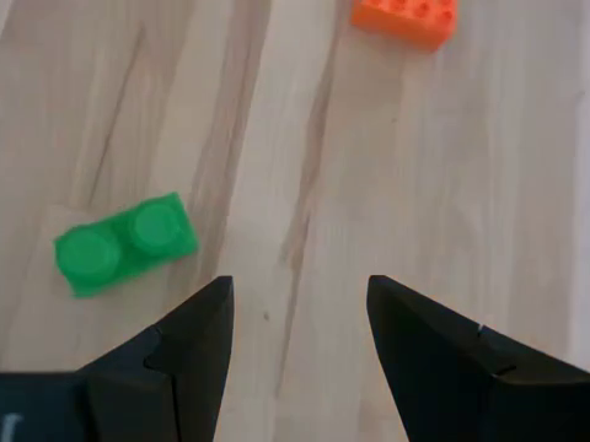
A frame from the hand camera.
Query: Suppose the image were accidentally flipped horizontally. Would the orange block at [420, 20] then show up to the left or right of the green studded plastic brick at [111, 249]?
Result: left
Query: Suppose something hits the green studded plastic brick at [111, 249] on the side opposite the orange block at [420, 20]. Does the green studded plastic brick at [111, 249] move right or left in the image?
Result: right
